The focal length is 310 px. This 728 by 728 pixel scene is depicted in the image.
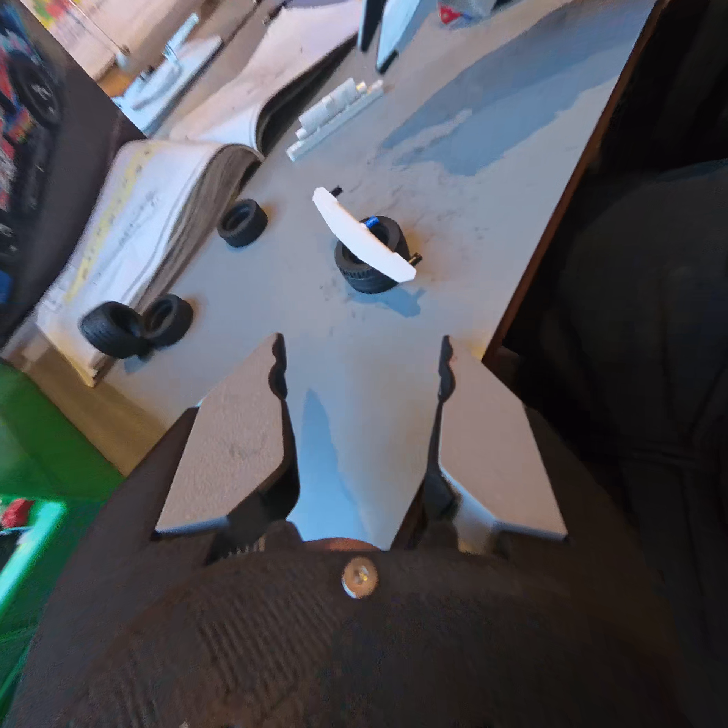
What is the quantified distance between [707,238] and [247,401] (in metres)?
0.315

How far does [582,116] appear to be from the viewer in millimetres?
186

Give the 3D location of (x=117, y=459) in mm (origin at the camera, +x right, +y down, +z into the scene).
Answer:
(-179, 69, 222)

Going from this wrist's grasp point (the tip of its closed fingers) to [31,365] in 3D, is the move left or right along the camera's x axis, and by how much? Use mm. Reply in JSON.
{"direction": "left", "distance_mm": 351}

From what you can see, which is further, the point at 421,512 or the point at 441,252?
the point at 441,252

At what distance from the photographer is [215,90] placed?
17.39 inches

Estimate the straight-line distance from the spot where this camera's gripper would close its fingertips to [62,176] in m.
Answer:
0.448

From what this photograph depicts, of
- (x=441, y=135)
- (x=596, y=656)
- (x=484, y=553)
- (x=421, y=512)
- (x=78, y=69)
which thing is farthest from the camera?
(x=78, y=69)

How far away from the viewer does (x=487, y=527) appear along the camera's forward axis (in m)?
0.062

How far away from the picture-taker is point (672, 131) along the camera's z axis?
0.624 m

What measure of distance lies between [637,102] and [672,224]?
685mm

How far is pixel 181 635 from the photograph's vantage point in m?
0.044

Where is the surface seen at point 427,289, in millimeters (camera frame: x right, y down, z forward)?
(37, -44, 181)

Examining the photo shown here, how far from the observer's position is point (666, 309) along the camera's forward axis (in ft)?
0.700

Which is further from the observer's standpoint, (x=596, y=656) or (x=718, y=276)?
(x=718, y=276)

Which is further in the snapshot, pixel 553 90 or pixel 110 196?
pixel 110 196

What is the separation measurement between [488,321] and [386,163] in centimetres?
16.2

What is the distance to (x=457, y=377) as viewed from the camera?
10.2 centimetres

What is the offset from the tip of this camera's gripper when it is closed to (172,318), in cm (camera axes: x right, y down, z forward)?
(-14.9, -2.1, 8.6)

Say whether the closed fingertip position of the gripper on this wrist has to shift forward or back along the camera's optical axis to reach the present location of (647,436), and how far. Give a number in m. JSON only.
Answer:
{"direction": "forward", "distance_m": 0.050}

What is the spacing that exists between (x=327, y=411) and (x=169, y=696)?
5.38 inches

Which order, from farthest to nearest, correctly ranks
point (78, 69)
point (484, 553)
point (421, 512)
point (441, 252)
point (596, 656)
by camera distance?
1. point (78, 69)
2. point (441, 252)
3. point (421, 512)
4. point (484, 553)
5. point (596, 656)

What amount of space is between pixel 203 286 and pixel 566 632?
29.7 centimetres

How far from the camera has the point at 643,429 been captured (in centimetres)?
20.5

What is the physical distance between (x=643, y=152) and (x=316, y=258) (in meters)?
0.881

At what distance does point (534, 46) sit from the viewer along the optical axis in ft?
0.737

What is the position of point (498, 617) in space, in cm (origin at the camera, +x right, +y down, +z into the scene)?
(2.0, 3.8, 4.5)
